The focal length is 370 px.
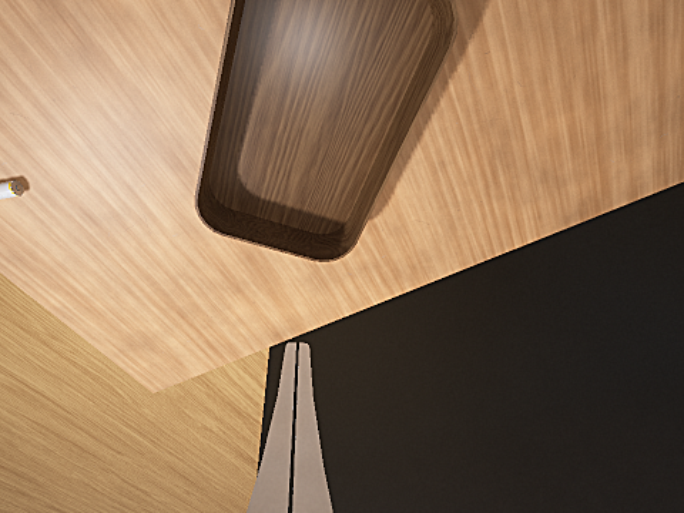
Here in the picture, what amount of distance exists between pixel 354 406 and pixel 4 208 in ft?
1.951

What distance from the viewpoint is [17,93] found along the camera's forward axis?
27.6cm

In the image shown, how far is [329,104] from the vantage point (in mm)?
306

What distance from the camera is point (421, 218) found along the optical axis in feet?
1.242

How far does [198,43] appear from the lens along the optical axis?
0.273m

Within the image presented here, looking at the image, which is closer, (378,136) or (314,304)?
(378,136)

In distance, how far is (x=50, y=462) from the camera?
198.0 cm

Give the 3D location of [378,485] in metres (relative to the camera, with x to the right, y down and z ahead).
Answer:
(0.053, 0.346, 0.566)

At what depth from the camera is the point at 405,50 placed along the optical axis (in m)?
0.290

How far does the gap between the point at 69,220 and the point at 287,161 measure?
0.227 meters

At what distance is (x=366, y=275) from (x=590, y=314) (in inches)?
17.12

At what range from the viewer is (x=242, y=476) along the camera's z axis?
219.9 cm

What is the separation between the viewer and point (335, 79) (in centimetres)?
29.5

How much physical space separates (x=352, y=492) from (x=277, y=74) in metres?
0.586

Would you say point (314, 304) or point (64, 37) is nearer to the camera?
point (64, 37)

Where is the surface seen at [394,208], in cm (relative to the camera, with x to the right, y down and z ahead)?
(5.0, -4.7, 36.9)
